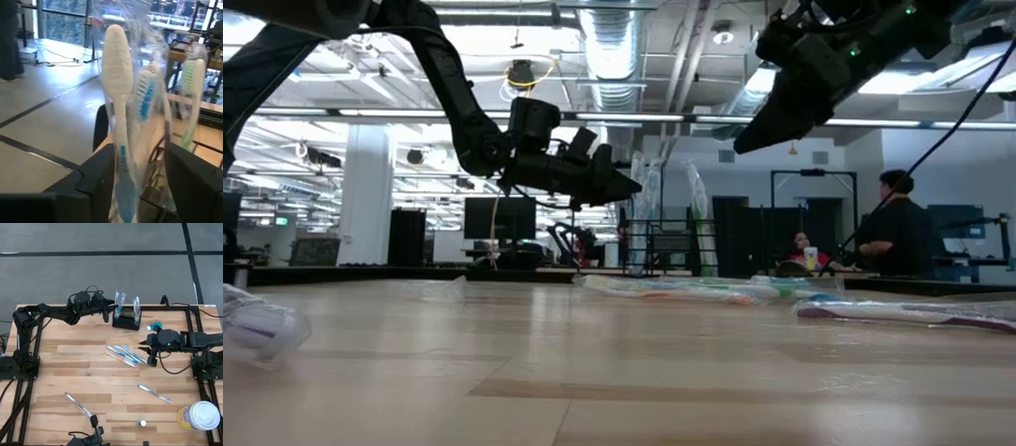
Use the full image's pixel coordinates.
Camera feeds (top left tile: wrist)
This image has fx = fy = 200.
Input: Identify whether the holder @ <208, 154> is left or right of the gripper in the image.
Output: Right.
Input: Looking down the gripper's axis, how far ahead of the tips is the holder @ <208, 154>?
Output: 24.9 centimetres.
